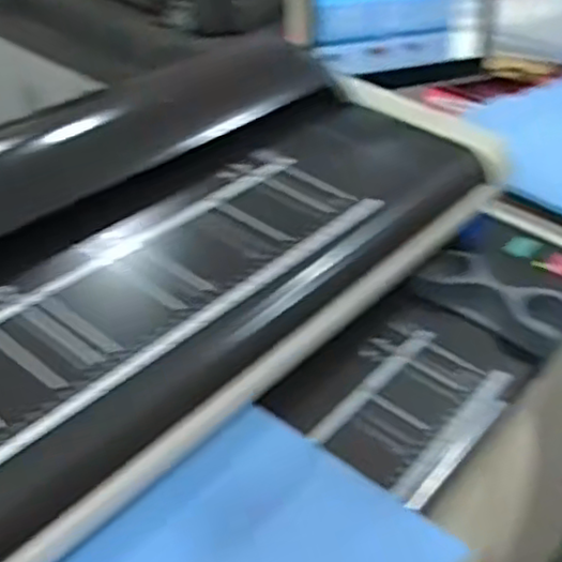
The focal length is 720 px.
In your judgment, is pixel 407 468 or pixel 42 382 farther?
pixel 407 468

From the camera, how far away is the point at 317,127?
651 millimetres

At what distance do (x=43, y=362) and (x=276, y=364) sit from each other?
16.4 centimetres

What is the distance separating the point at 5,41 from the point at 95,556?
141.2 cm

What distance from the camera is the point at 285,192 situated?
550 mm

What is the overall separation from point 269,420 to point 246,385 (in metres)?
0.028

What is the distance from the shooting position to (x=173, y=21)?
1.350m

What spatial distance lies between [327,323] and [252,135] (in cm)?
21.6

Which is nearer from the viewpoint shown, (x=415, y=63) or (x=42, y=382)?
(x=42, y=382)

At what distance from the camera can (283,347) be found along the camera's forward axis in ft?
1.627

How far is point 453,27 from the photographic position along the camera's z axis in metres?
0.943

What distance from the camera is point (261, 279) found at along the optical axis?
0.463 metres

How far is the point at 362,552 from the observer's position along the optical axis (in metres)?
0.419

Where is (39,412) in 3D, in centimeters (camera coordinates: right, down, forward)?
(-12.4, 6.8, 36.2)

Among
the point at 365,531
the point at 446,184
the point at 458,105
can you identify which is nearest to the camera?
the point at 365,531

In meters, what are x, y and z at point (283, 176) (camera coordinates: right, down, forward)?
(0.001, -0.081, 0.567)

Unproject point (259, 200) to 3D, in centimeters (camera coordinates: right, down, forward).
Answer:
(-1.6, -5.9, 54.0)

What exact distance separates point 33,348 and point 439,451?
0.269 m

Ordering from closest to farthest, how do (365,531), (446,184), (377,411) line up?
(365,531) < (377,411) < (446,184)

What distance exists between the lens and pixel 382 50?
899 mm

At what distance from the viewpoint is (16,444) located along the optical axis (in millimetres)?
347

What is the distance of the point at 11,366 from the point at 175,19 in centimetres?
109.7

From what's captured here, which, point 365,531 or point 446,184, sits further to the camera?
point 446,184
